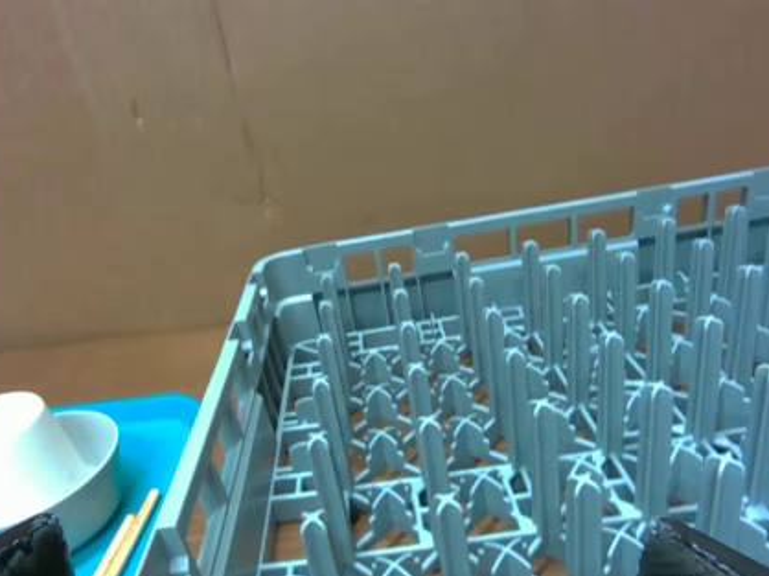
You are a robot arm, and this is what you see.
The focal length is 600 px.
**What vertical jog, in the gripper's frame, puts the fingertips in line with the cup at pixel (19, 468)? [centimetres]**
down 15.2 cm

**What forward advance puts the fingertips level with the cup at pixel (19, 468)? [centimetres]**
21.5 cm

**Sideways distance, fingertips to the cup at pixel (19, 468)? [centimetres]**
left 20.0 cm

